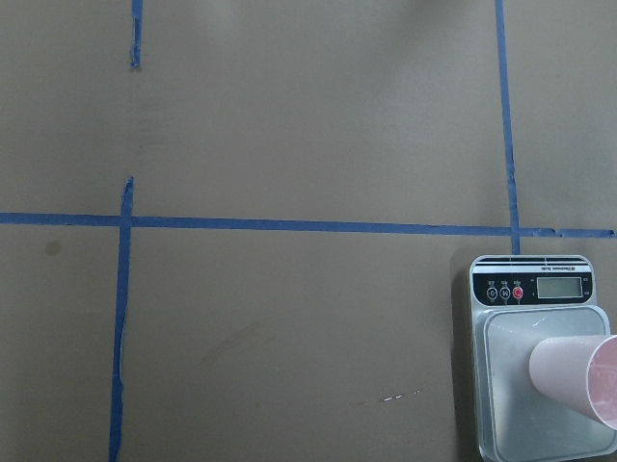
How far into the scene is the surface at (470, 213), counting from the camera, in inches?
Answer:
18.9 inches.
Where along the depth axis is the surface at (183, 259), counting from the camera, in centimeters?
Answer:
41.6 centimeters.
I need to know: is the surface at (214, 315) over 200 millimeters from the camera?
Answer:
Yep.
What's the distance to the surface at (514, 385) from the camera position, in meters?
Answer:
0.431 meters.
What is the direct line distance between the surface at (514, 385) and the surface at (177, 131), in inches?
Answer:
15.9 inches.
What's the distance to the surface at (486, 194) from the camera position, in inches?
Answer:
19.2 inches.
